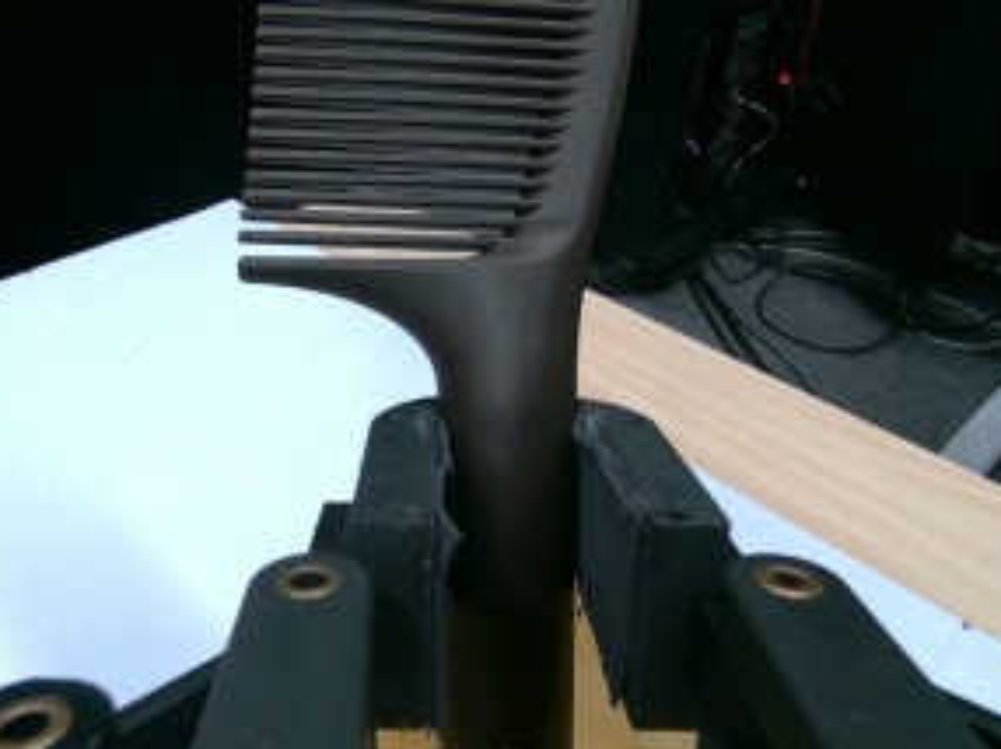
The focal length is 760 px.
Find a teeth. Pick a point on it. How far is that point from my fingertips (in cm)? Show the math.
Where the fingertips would meet: pixel (503, 463), depth ≈ 11.2 cm
Teeth: pixel (411, 92), depth ≈ 9.1 cm
Forward = object depth - fingertip depth = 9.1 - 11.2 = -2.1 cm
Right of the fingertips ≈ -1.3 cm
Down from the fingertips ≈ -4.6 cm
Total distance = √(forward² + right² + down²) = √((-2.1)² + (-1.3)² + (-4.6)²) = 5.2 cm
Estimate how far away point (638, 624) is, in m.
0.08
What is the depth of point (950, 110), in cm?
126.9
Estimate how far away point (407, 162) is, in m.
0.09
